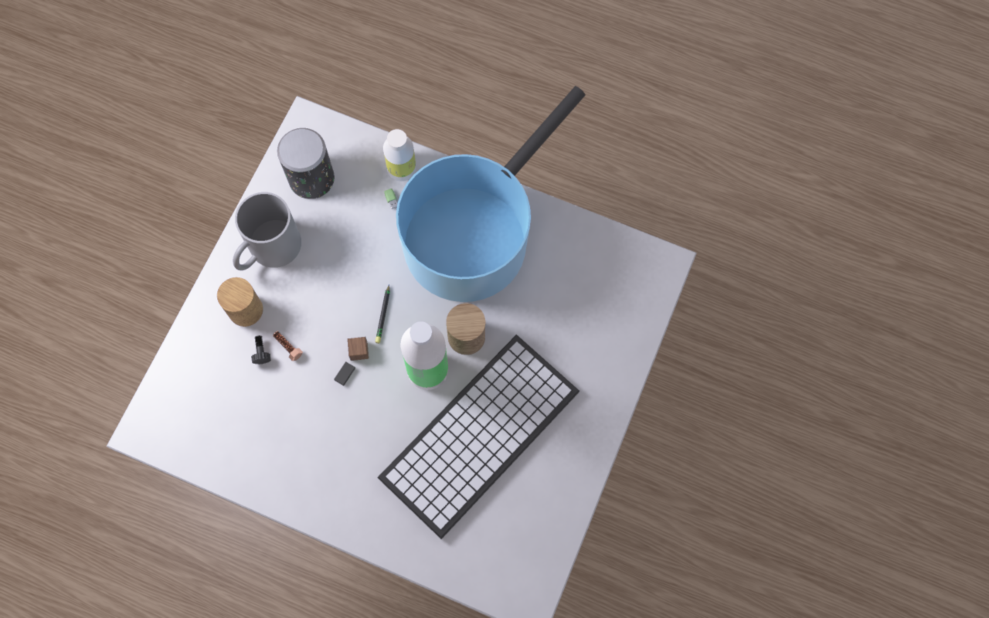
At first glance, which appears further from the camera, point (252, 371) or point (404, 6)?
point (404, 6)

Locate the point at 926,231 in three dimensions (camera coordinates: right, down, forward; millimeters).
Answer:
(1030, -185, 2616)

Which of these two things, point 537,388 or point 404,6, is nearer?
point 537,388

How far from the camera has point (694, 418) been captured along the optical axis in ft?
8.10

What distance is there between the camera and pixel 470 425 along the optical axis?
5.348 feet

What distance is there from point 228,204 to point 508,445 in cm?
128.1

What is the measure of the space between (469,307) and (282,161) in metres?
0.36

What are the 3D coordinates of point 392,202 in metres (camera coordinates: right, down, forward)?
(-0.163, -0.171, 1.748)

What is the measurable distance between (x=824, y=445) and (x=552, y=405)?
3.456ft

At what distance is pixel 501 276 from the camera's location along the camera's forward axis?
1638 mm

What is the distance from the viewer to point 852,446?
2.45 meters

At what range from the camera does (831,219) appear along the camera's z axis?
2624 millimetres

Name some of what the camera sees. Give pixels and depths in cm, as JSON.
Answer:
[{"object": "cylinder", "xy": [466, 328], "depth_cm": 161.0}, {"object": "can", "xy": [306, 163], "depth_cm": 165.5}]

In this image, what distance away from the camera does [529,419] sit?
5.349ft

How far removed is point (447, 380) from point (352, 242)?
0.27 metres

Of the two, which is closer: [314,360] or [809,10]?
[314,360]

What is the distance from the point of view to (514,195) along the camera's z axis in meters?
1.69

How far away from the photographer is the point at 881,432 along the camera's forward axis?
246.4 centimetres
